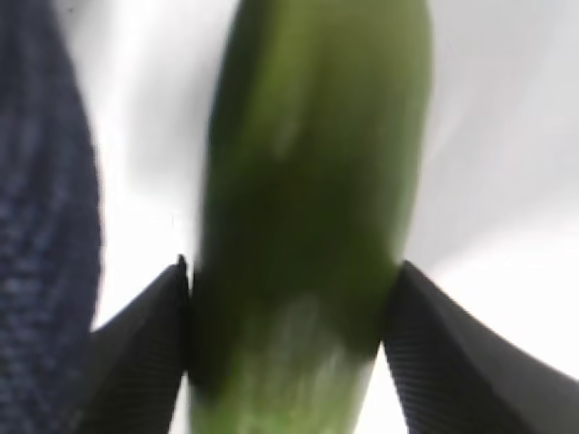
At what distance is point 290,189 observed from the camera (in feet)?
0.31

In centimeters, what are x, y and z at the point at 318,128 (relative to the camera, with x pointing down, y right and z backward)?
(-1.5, 0.6, -9.3)

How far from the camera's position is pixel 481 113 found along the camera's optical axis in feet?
0.39

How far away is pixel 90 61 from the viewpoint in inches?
5.21

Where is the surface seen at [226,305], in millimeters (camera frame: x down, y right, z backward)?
(24, -15, -102)

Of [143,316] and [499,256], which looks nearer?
[143,316]

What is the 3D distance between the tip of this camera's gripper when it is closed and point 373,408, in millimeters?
72

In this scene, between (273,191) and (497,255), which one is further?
(497,255)

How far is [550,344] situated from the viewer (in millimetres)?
140

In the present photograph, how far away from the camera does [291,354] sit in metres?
0.10

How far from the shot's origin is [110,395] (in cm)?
6.7

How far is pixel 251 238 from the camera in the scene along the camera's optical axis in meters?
0.10

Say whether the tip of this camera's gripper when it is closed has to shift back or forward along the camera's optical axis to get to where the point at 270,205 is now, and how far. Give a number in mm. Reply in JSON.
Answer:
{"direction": "back", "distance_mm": 26}

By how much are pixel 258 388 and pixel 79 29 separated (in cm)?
11.0

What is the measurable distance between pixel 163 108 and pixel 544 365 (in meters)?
0.12

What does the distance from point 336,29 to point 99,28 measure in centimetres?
7.4

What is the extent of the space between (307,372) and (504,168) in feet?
0.25

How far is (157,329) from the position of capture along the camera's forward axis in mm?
90

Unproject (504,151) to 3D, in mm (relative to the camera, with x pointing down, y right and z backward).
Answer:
(-13, 58, -121)

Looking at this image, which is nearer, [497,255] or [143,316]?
[143,316]

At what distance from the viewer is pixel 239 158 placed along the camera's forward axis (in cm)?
9.6

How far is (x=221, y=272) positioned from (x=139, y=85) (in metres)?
0.07

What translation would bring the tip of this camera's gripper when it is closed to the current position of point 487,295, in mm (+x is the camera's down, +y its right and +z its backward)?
(4, 61, -16)

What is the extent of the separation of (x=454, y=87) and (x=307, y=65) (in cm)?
4.6

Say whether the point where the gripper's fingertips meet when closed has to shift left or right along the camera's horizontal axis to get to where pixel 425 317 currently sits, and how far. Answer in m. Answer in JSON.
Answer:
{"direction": "right", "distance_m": 0.028}
